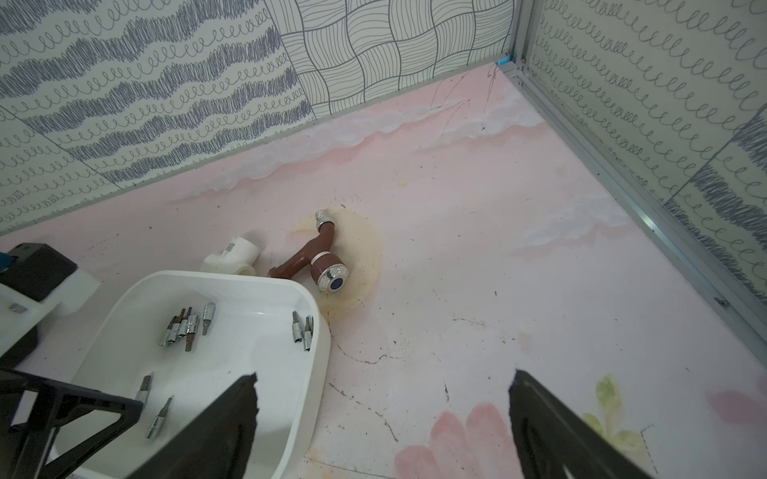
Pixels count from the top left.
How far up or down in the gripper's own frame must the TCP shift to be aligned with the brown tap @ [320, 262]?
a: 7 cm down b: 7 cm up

a

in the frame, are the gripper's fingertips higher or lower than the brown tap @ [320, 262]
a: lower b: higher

a

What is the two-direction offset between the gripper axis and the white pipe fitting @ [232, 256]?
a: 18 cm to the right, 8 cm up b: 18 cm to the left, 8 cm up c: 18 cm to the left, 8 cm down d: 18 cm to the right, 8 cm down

c

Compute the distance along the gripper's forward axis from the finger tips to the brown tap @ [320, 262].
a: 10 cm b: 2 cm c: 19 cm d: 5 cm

c

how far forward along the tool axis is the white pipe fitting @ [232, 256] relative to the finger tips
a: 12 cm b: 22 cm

b

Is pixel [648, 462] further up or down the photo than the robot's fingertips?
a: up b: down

b

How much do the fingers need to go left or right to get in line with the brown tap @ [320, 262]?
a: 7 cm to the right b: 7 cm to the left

b

